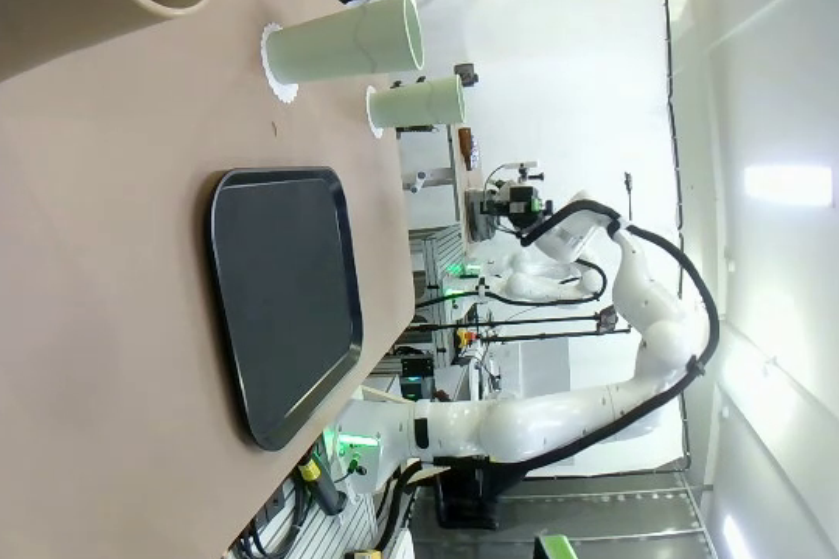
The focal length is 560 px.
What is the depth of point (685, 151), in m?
3.252
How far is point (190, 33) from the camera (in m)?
0.400
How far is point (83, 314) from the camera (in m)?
0.303
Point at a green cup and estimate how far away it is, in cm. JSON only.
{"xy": [373, 38], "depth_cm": 51.8}
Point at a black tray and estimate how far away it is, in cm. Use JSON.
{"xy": [277, 224], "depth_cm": 56.7}
